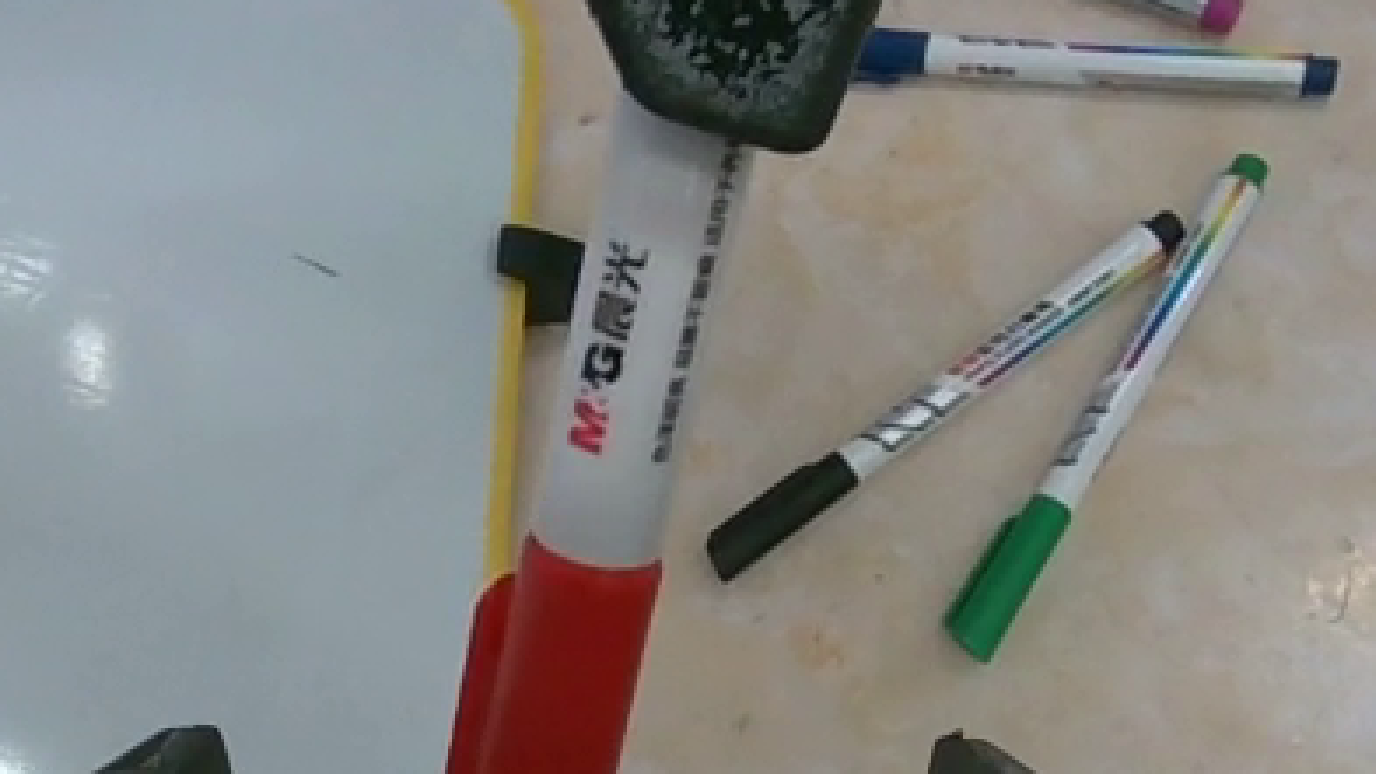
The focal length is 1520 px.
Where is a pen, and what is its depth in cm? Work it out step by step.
Location: (1122, 267)
Edge pixels: (712, 561), (1179, 221)
Span in the image = sqrt((1179 - 712)**2 + (561 - 221)**2) = 578 px
True span ~ 14.1 cm
Distance from the camera = focal length * true span / span in the image = 1520 * 14.1 / 578 = 37.1 cm
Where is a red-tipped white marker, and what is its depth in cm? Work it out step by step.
Location: (565, 618)
Edge pixels: (523, 543), (660, 573)
Span in the image = sqrt((660 - 523)**2 + (573 - 543)**2) = 140 px
True span ~ 1.0 cm
Distance from the camera = focal length * true span / span in the image = 1520 * 1.0 / 140 = 10.9 cm
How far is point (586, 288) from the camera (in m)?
0.103
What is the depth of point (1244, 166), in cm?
36.6
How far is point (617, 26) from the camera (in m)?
0.091
